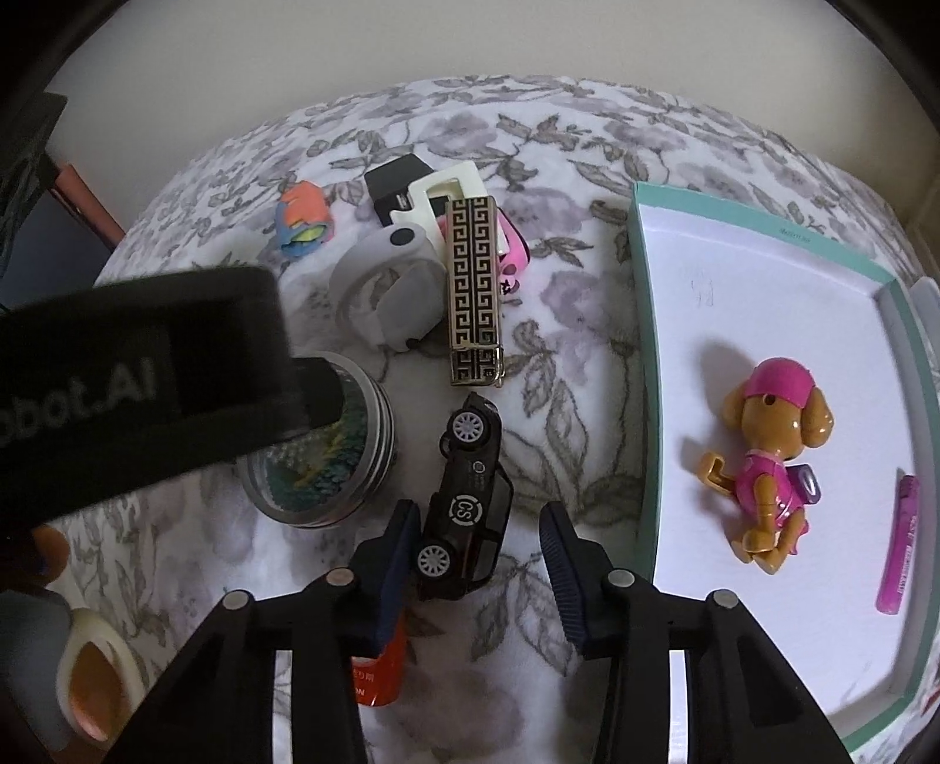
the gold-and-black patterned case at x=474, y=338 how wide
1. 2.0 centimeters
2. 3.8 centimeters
1
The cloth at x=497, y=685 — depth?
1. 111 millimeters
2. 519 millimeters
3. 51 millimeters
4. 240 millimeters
1
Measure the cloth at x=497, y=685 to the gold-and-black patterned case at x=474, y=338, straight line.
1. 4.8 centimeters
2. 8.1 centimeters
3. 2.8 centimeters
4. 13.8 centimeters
4
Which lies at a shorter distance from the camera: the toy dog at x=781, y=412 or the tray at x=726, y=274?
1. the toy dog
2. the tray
1
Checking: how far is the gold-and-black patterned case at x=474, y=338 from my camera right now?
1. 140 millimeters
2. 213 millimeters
1
